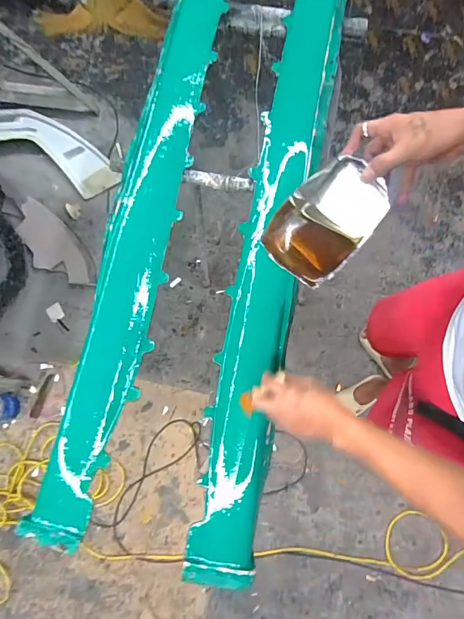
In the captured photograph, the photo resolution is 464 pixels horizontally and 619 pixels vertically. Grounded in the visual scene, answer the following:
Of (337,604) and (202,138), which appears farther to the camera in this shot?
(202,138)

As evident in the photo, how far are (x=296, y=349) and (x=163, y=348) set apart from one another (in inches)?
20.68

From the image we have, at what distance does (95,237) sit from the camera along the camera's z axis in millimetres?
1663

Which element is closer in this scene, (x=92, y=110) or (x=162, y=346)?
(x=162, y=346)

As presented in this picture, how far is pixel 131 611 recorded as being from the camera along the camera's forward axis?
1296 millimetres

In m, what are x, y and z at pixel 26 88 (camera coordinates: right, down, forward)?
(-0.832, -0.908, 1.781)

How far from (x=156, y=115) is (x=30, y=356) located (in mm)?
1139

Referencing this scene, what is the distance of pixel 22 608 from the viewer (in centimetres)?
135.8

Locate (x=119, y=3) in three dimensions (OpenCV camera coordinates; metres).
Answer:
(-0.471, -1.344, 1.853)

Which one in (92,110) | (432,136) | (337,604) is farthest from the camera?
(92,110)

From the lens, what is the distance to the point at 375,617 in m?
1.188

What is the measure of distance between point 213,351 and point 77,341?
538mm

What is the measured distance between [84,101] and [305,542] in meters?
2.049

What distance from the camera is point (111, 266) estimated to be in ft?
2.480

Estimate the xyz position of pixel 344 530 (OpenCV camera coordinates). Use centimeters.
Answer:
(41.9, 81.8, 126.5)

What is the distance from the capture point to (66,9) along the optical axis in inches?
75.45

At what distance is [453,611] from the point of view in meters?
1.146

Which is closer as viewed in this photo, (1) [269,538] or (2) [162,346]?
(1) [269,538]

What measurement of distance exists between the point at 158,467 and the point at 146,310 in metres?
0.880

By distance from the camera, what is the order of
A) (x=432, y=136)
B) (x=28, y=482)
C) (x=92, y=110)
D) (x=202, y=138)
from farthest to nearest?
(x=92, y=110) > (x=202, y=138) > (x=28, y=482) > (x=432, y=136)

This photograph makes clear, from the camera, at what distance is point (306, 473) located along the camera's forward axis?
1.344 metres

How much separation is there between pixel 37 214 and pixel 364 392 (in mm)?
1503

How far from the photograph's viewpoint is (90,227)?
167.6 centimetres
